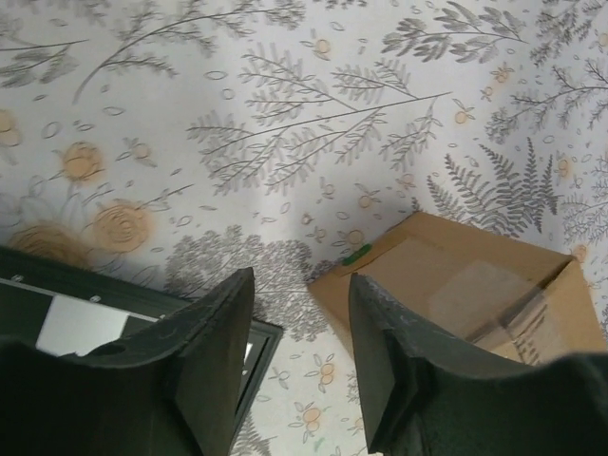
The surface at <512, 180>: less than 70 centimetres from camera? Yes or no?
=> Yes
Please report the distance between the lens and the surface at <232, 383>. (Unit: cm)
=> 11.3 centimetres
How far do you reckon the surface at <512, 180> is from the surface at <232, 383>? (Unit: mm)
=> 270 millimetres
